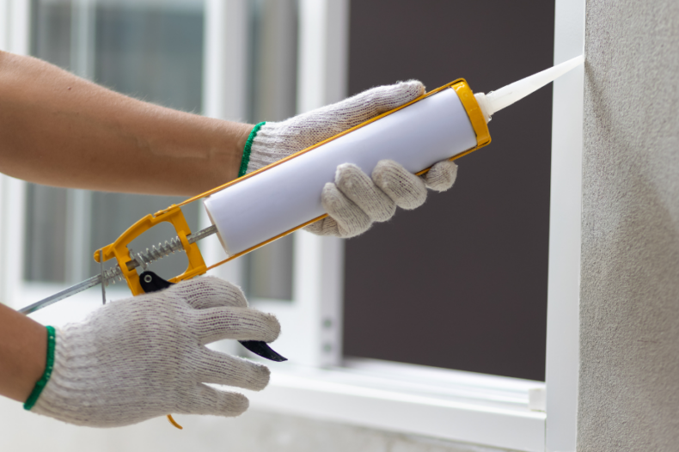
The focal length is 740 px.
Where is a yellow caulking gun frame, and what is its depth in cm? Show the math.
Pixel: (182, 223)
Edge pixels: (94, 259), (478, 103)
Size in the image = sqrt((478 - 94)^2 + (259 - 103)^2) = 414 px
Real size: about 32.6 cm
Depth = focal length * real size / size in the image = 740 * 32.6 / 414 = 58.3 cm
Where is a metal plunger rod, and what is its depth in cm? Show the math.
Pixel: (119, 272)
Edge pixels: (20, 311), (215, 229)
Size in the image = sqrt((215 - 20)^2 + (311 - 229)^2) = 212 px
Real size: about 16.6 cm
Depth = focal length * real size / size in the image = 740 * 16.6 / 212 = 57.9 cm
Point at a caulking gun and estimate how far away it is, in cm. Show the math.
Pixel: (305, 183)
Edge pixels: (23, 311), (582, 56)
Size in the image = sqrt((582 - 23)^2 + (311 - 56)^2) = 614 px
Real size: about 47.8 cm
Depth = focal length * real size / size in the image = 740 * 47.8 / 614 = 57.6 cm
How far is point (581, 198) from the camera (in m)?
0.641
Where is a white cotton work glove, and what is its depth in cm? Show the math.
Pixel: (157, 357)
Edge pixels: (33, 406), (278, 324)
Size in the image = sqrt((278 - 33)^2 + (406 - 324)^2) = 258 px
Real size: about 19.6 cm
Depth = focal length * real size / size in the image = 740 * 19.6 / 258 = 56.2 cm
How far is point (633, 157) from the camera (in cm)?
57.4
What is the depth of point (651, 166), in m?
0.558
